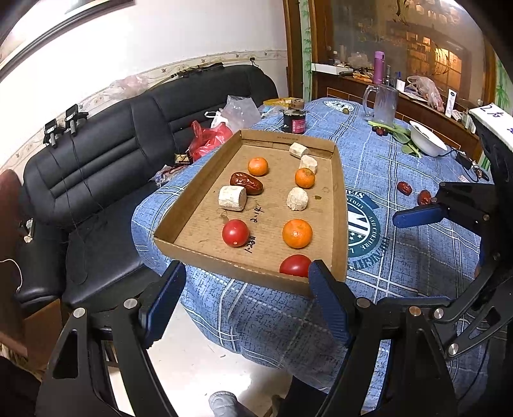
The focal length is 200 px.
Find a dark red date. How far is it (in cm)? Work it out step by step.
Location: (253, 187)
Edge pixels: (232, 175), (261, 192)
Size in pixels = √((261 − 232)² + (192 − 175)²) = 34 px
Real size ≈ 4.8 cm
Distance from the camera = focal length × real size / size in pixels = 200 × 4.8 / 34 = 28.2 cm
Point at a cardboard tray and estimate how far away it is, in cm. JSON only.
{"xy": [188, 235], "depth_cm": 24.5}
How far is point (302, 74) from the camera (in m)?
1.334
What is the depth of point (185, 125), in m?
1.024
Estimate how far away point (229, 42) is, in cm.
109.9
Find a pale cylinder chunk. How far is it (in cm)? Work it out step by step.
Location: (232, 196)
Edge pixels: (232, 185), (232, 210)
Size in pixels = 210 − 185 = 25 px
Real size ≈ 3.2 cm
Distance from the camera = focal length × real size / size in pixels = 200 × 3.2 / 25 = 25.6 cm
